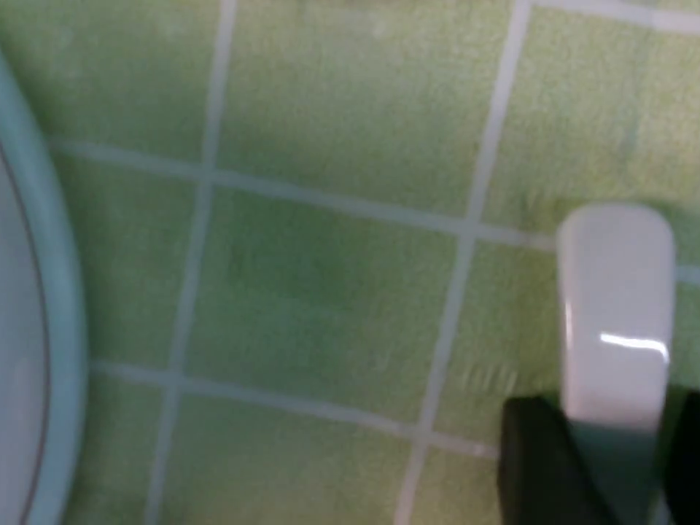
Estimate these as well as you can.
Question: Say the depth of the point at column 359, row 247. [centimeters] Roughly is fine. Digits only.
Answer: 11

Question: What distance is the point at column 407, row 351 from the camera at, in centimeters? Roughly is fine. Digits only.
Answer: 12

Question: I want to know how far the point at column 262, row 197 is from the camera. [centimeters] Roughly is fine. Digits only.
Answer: 11

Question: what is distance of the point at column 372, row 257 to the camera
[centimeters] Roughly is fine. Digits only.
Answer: 11

